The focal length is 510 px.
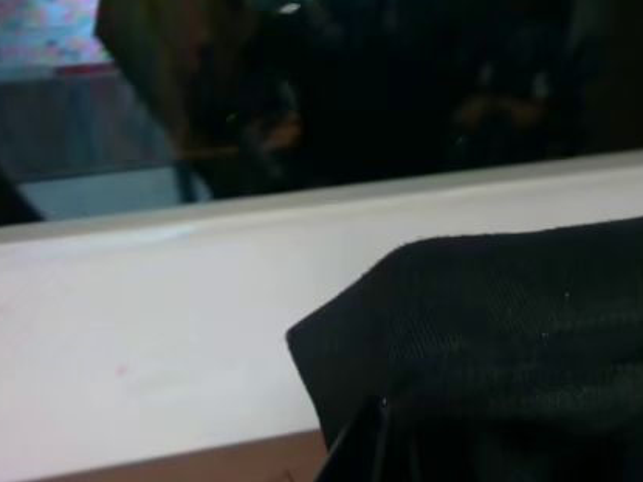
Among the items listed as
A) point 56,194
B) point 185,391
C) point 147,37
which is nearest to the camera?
point 147,37

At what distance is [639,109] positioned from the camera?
69.2 centimetres

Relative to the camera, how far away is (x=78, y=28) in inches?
24.40

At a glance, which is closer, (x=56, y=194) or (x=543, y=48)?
(x=543, y=48)

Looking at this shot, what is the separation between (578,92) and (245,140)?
18.62 inches

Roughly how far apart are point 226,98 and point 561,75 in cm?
45.7

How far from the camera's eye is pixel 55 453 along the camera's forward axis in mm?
788

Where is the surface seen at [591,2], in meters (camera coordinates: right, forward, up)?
(0.361, 0.629, 0.322)

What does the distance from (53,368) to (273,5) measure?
0.559m

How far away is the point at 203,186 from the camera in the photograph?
702mm

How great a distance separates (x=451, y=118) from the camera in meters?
0.685

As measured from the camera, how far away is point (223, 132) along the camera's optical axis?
0.676 meters

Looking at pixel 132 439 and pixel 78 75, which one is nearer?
pixel 78 75

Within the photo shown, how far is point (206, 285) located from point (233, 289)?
34mm

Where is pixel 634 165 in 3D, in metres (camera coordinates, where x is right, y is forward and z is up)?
(0.459, 0.683, 0.112)

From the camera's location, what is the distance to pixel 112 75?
0.642m

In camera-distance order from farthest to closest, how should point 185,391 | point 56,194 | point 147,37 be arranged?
point 185,391 → point 56,194 → point 147,37

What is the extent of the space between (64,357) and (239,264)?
0.270 m

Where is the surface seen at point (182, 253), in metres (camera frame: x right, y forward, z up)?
(-0.176, 0.679, -0.016)

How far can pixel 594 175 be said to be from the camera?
0.676 m

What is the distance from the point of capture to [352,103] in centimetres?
67.0

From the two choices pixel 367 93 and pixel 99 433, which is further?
pixel 99 433

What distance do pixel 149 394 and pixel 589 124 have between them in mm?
754
